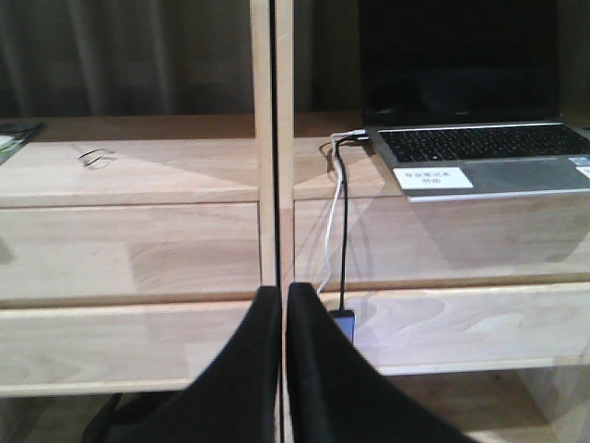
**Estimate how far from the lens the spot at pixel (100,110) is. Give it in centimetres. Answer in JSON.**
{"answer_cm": 85.9}

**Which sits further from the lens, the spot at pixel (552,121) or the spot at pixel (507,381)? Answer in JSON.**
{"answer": "spot at pixel (507,381)"}

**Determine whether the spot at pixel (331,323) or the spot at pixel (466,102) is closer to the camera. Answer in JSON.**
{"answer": "spot at pixel (331,323)"}

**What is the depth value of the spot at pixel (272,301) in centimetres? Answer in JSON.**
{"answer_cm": 10.5}

